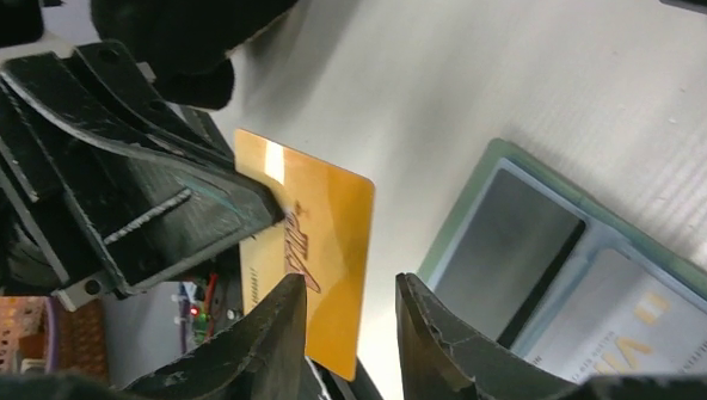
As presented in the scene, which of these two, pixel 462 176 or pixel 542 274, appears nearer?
pixel 542 274

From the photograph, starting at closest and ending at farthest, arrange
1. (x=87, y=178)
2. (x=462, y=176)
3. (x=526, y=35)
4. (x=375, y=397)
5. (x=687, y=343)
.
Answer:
(x=687, y=343), (x=87, y=178), (x=526, y=35), (x=462, y=176), (x=375, y=397)

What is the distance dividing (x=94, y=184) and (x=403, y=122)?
18.5 cm

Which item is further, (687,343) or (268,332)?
(687,343)

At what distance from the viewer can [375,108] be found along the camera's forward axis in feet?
1.137

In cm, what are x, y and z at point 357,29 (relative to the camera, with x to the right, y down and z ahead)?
(0.3, -12.1, 37.1)

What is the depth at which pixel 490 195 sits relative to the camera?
0.839ft

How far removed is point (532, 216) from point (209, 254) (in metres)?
0.144

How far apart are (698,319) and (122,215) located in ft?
0.720

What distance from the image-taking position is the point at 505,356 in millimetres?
85

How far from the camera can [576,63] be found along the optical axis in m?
0.240

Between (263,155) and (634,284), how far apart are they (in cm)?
14.9

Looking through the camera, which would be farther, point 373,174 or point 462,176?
point 373,174

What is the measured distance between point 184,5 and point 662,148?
11.85 inches

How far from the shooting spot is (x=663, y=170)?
0.205 meters

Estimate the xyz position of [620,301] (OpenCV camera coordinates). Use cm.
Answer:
(10.5, 4.0, 20.1)

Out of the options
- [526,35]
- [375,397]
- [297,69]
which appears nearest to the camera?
[526,35]

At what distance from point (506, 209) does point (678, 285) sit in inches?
3.19

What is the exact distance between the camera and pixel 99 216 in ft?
0.657

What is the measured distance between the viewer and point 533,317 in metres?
0.230

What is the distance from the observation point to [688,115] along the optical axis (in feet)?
0.658

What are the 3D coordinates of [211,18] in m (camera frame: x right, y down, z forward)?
(-0.100, -0.129, 0.372)

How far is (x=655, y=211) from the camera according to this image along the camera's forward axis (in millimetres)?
205
